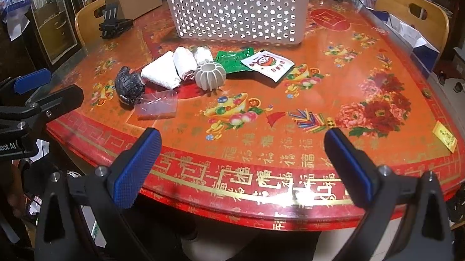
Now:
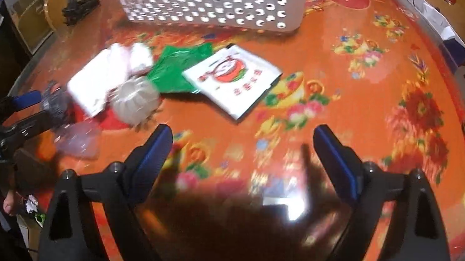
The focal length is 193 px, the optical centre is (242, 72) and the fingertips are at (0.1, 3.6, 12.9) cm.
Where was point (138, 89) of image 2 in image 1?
[216, 66]
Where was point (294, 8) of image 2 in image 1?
[299, 30]
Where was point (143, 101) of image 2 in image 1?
[220, 74]
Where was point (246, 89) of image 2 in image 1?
[277, 69]
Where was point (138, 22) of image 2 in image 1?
[185, 38]
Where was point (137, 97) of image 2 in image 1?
[216, 71]
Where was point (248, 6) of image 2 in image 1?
[271, 28]
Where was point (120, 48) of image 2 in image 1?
[186, 50]
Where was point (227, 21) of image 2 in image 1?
[257, 37]
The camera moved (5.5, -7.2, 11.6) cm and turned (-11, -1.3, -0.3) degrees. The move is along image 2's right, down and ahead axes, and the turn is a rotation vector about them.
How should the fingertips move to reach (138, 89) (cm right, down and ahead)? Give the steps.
Same point in image 1: (216, 66)
Lens distortion: too large to triangulate
Depth ~ 14.0 cm
Right of the camera ~ -8.5 cm
Down from the camera ~ 1.4 cm
Offset = (right, down, depth) - fingertips = (-8.5, 1.4, 14.0) - (0.1, 3.6, 12.9) = (-8.6, -2.2, 1.1) cm
Between the fingers? no
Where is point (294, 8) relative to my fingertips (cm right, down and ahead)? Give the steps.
Same point in image 1: (299, 30)
Lens distortion: too large to triangulate
Depth ~ 19.0 cm
Right of the camera ~ 5.5 cm
Down from the camera ~ -6.7 cm
Offset = (right, down, depth) - fingertips = (5.5, -6.7, 19.0) - (0.1, 3.6, 12.9) = (5.4, -10.3, 6.1) cm
Between the fingers? no
